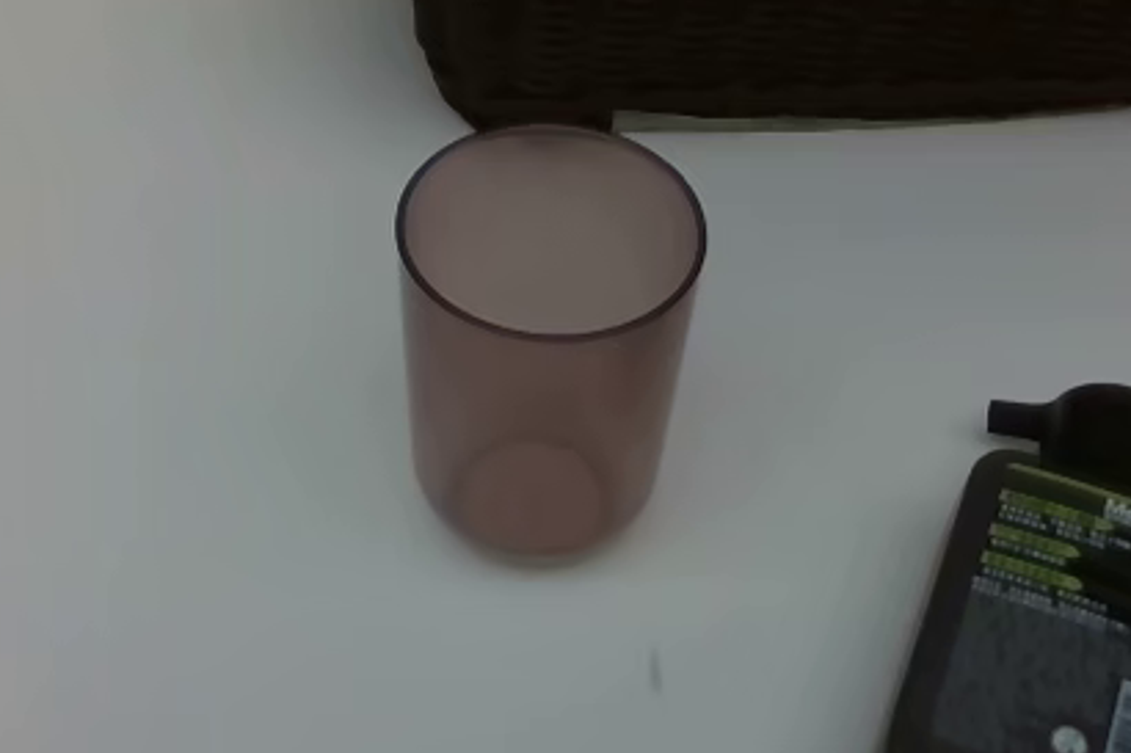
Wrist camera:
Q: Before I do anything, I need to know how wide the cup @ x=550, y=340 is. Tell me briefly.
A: Around 6.3 cm, I'd say.
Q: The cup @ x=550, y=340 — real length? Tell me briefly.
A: I'd guess 10.9 cm.
